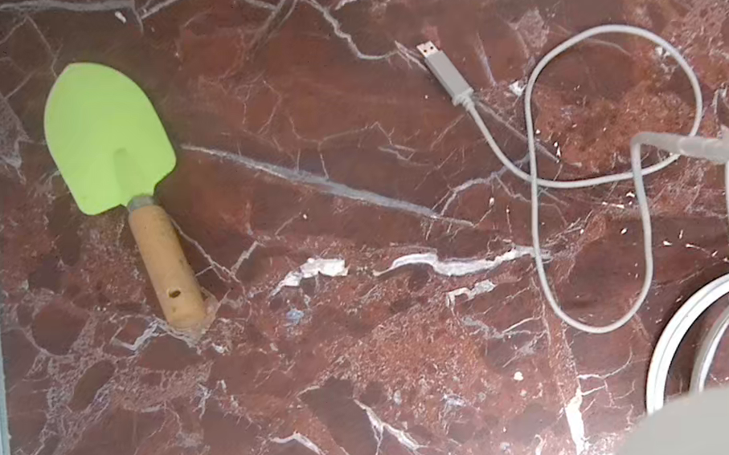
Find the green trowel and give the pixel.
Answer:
(x=110, y=139)
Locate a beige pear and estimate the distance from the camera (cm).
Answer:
This photo doesn't show any beige pear.
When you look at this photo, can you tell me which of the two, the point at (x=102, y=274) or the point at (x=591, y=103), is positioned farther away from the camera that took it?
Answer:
The point at (x=102, y=274).
